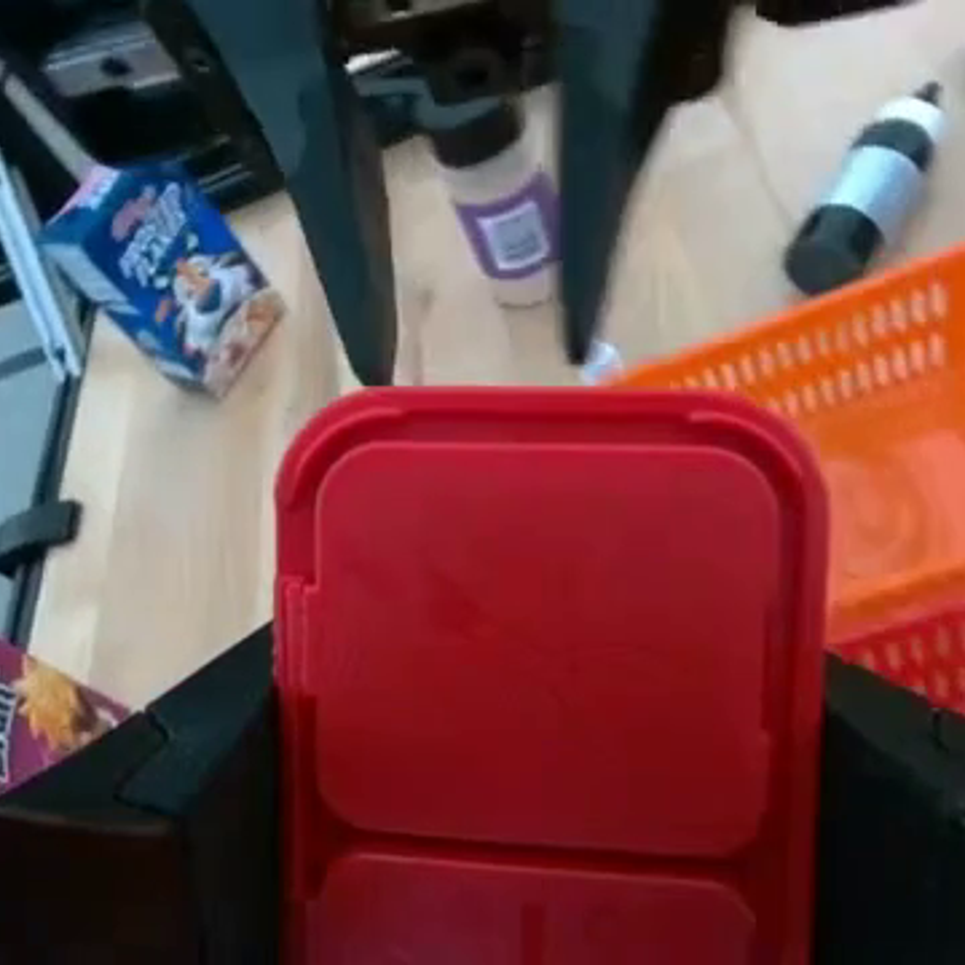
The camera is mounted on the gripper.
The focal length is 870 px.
what length is the blue cereal box
Answer: roughly 125 millimeters
Compared to 200 millimeters, is the blue cereal box wider?
Answer: no
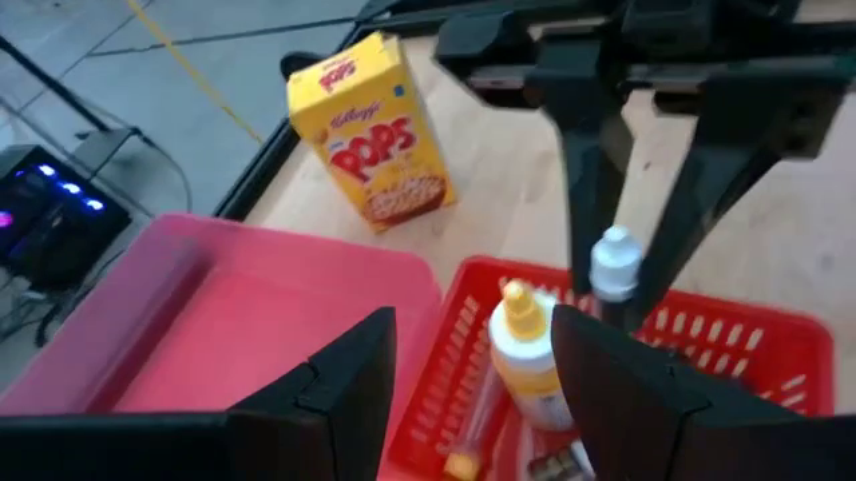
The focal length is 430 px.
what length is the white cap seen at <617, 251>
Answer: roughly 24 millimeters
